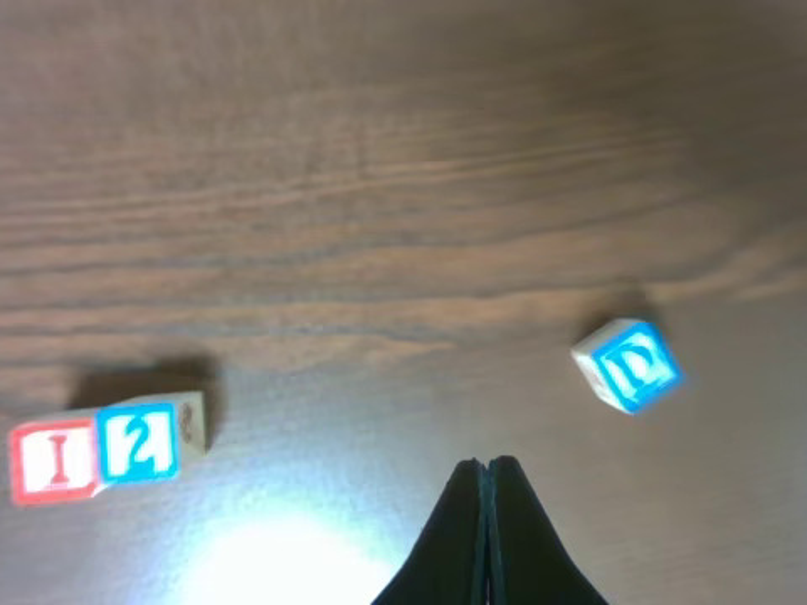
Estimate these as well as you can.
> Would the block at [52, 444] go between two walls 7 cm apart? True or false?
true
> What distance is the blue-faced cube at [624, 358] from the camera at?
23.5 cm
